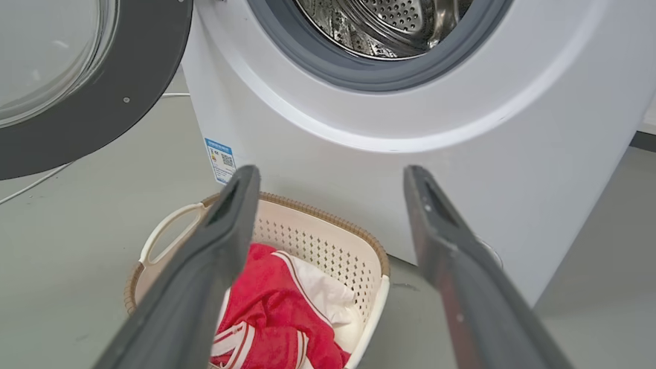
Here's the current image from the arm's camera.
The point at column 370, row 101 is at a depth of 18.5in.
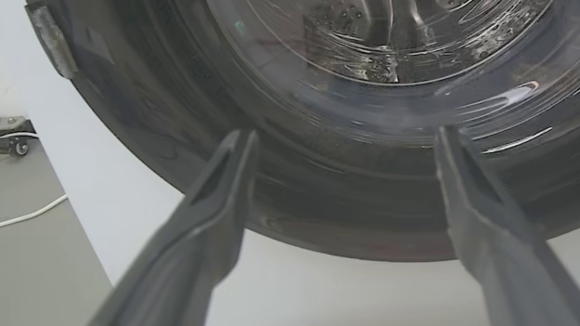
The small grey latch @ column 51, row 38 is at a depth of 11.2in.
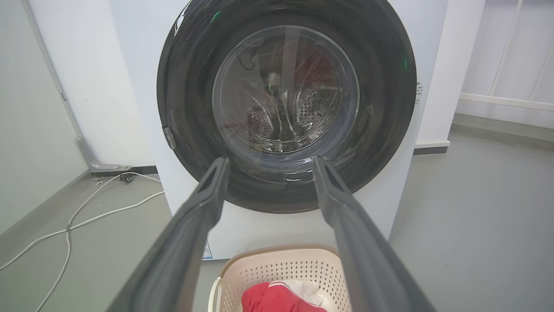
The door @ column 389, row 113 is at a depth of 16.2in.
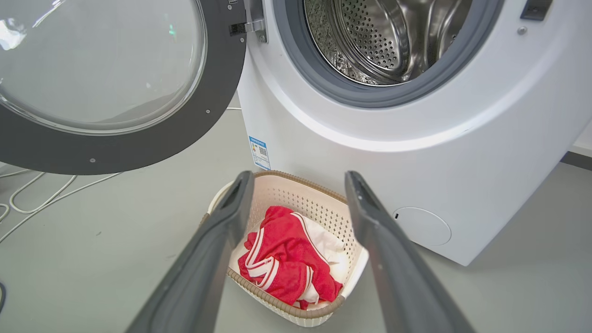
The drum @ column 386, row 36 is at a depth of 26.1in.
